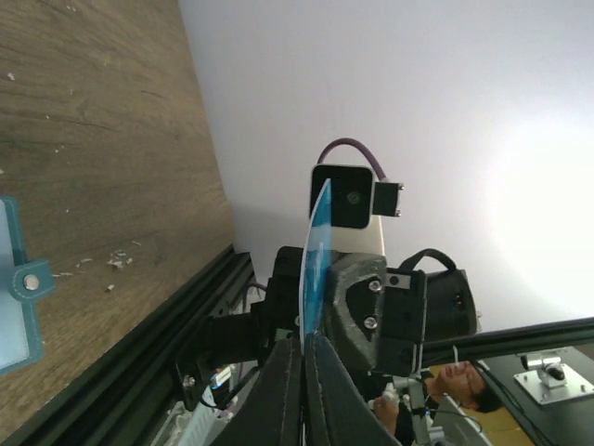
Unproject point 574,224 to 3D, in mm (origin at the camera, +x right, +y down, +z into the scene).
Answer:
(554, -4, 726)

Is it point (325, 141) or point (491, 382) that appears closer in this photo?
point (325, 141)

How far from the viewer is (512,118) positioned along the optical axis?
2.272 feet

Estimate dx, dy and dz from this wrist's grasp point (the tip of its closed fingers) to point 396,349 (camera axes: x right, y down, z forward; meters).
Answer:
(0.056, 0.039, 0.120)

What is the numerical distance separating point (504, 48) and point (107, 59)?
0.67 metres

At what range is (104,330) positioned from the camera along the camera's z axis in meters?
0.31

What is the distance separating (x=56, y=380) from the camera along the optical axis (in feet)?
0.82

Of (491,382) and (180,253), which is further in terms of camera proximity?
(491,382)

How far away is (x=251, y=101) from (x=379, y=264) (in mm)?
598

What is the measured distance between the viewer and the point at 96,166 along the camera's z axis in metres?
0.34

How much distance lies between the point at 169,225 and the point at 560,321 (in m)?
0.81

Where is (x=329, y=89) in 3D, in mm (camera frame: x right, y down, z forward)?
(57, -266, 707)

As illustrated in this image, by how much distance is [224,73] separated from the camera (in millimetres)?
716

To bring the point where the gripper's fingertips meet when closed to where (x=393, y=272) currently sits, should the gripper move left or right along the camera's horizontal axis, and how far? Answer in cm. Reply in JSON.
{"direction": "right", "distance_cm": 6.0}

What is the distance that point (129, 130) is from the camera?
41.0cm

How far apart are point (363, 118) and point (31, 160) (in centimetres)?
57.3

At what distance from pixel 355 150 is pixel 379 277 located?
0.55 m

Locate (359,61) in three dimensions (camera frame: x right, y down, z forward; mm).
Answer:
(113, -315, 693)

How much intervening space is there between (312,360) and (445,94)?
731 millimetres

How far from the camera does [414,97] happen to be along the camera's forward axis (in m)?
0.70

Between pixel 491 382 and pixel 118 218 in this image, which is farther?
pixel 491 382

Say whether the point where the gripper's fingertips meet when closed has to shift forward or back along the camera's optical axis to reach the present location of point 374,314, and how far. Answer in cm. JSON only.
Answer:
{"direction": "forward", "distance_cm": 11.1}

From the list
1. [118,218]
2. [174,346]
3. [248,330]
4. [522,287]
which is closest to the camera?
[118,218]

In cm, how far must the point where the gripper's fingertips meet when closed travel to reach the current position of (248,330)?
37.9

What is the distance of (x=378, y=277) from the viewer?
0.21 meters

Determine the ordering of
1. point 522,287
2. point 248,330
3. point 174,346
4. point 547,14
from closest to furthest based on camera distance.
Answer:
point 174,346
point 248,330
point 547,14
point 522,287

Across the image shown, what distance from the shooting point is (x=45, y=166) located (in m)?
0.28
